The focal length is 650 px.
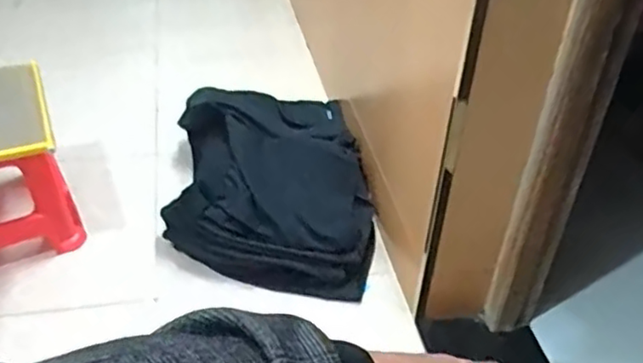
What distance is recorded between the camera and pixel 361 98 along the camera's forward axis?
180.3 cm

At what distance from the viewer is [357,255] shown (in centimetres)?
139.9

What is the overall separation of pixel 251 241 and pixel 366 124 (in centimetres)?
47.8

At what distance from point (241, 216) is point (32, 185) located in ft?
1.438

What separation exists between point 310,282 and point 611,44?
754mm

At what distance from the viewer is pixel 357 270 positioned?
1.402 m

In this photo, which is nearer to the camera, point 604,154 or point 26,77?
point 26,77

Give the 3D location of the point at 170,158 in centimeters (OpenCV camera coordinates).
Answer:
(-39.6, -6.1, 170.5)

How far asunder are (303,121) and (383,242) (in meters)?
0.434

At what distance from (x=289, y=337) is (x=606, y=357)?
1154mm

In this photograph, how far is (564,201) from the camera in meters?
1.123

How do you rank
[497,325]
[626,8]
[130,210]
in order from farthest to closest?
[130,210]
[497,325]
[626,8]

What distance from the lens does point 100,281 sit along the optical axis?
61.60 inches

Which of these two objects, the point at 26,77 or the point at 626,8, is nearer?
the point at 626,8

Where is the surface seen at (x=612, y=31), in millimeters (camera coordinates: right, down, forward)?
(408, -210, 909)

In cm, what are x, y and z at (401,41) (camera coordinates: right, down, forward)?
(16.6, -29.2, 135.3)

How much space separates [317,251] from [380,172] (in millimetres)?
295

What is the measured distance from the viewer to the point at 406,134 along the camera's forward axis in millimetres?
1487

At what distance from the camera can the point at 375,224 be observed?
4.969ft

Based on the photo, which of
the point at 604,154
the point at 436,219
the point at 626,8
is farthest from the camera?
the point at 604,154

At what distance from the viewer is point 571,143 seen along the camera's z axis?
102.5 cm

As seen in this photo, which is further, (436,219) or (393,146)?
(393,146)

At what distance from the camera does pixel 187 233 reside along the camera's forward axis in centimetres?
139.5
